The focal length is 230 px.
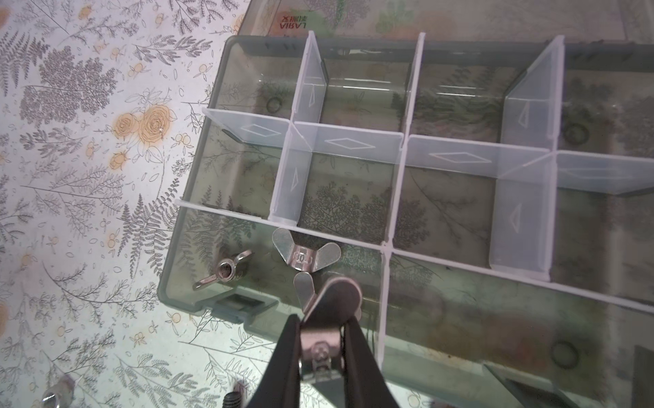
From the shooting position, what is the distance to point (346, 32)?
221mm

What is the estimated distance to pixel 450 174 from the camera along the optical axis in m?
0.179

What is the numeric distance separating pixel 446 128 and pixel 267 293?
0.640 feet

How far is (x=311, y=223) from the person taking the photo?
7.70 inches

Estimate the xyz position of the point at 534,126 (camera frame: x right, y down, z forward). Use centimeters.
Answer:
(12.5, -4.0, 13.6)

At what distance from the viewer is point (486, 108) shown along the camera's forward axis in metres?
0.182

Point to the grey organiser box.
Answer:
[191, 211]

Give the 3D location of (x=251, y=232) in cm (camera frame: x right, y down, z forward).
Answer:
(-6.4, 2.8, 20.6)

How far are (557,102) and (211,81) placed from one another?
0.925 ft

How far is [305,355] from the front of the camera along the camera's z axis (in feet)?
0.237

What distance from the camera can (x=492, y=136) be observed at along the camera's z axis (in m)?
0.178

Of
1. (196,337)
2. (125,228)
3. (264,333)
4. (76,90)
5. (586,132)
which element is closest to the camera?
(264,333)

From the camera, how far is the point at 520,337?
0.502 feet

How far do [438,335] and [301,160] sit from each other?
155mm

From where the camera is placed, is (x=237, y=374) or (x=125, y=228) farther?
(x=125, y=228)

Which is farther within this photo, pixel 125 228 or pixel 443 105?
pixel 125 228

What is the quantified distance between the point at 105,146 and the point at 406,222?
0.331 metres

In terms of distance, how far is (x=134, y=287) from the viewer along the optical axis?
0.730ft
